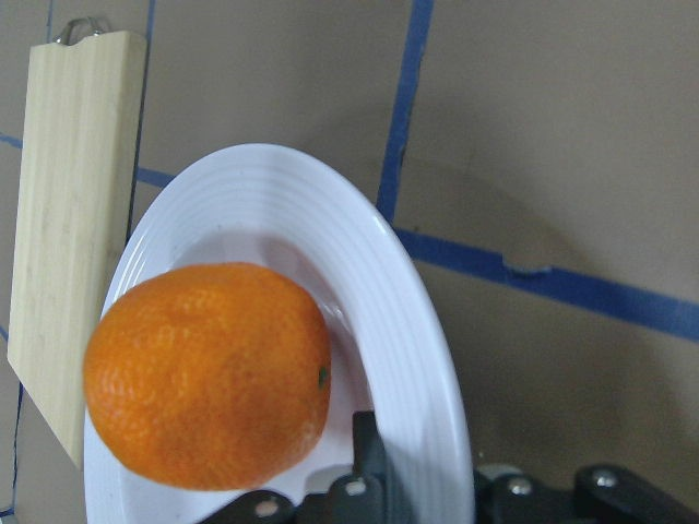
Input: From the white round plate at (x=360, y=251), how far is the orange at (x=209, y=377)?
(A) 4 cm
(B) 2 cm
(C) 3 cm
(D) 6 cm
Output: (D) 6 cm
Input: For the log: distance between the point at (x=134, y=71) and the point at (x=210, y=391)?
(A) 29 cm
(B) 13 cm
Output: (A) 29 cm
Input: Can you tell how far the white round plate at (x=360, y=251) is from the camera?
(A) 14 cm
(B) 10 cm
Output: (A) 14 cm
